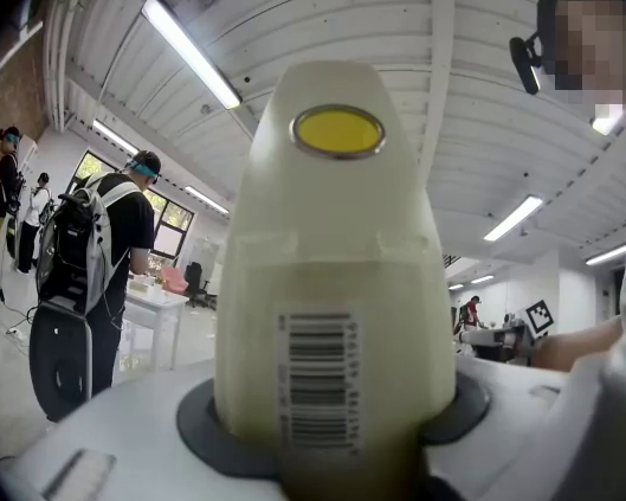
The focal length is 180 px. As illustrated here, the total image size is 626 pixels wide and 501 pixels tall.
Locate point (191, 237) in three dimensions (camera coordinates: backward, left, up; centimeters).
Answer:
(-450.2, 337.0, 38.6)

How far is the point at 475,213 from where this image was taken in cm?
220.9

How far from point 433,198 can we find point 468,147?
1.037m

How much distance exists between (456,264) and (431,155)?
4707 millimetres

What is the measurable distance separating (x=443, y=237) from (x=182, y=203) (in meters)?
6.531

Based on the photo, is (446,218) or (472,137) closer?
(472,137)

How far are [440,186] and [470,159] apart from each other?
1.988ft

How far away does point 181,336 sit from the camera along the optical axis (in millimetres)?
2202

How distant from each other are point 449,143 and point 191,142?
3540mm

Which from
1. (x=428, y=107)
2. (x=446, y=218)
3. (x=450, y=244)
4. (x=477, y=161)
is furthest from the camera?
(x=450, y=244)

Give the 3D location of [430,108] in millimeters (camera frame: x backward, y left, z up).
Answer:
(-1122, -969, 1249)

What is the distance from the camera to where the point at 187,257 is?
4.387 m

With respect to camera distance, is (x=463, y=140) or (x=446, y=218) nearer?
(x=463, y=140)

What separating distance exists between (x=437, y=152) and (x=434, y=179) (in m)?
0.472

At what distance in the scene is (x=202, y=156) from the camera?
2.730 m

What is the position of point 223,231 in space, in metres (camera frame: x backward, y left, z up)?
(-5.198, 2.735, 0.590)

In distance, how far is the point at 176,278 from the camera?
3.732 metres

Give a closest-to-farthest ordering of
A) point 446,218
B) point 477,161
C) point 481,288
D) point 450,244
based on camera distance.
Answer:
point 477,161 < point 446,218 < point 450,244 < point 481,288

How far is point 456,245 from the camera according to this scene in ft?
10.825

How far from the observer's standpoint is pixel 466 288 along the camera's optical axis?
472.2 centimetres

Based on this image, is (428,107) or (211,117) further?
(211,117)

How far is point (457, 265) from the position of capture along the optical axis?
4.468 m

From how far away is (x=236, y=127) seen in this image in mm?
2011
